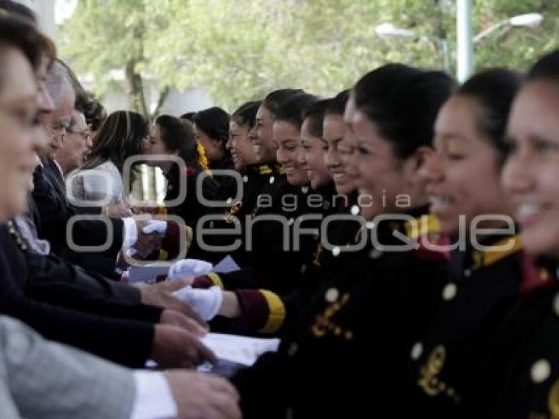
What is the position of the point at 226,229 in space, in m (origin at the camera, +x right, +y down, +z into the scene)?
(-0.25, 0.10, 5.00)

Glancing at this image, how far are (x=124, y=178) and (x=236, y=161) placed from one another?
0.89 meters

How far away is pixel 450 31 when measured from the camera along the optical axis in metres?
18.3

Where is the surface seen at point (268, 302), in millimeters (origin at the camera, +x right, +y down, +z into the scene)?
(-33, 278, 3084)

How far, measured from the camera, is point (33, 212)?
3.56m

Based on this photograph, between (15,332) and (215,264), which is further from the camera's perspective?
(215,264)

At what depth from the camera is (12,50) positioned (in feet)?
5.90

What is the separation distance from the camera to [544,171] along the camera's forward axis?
1.69m

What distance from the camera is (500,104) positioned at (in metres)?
2.12

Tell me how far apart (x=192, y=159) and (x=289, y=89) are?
2336mm

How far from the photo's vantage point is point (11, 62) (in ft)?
5.82

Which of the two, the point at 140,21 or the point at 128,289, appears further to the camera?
the point at 140,21

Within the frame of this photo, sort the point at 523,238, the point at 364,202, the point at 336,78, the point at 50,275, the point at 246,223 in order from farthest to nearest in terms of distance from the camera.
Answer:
the point at 336,78 > the point at 246,223 > the point at 50,275 > the point at 364,202 > the point at 523,238

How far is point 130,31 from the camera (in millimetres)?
20098

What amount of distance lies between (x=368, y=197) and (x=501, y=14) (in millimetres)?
16694

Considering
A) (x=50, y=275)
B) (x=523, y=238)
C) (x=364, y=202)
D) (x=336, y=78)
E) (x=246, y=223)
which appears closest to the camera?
(x=523, y=238)

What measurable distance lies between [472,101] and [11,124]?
0.93 metres

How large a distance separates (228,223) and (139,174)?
342cm

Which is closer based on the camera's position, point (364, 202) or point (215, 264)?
point (364, 202)

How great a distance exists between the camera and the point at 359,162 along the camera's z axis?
2415mm

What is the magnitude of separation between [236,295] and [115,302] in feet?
1.18

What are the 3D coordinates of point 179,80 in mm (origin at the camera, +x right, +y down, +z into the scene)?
(-1911, -2470, 19727)

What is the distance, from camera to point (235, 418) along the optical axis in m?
2.21
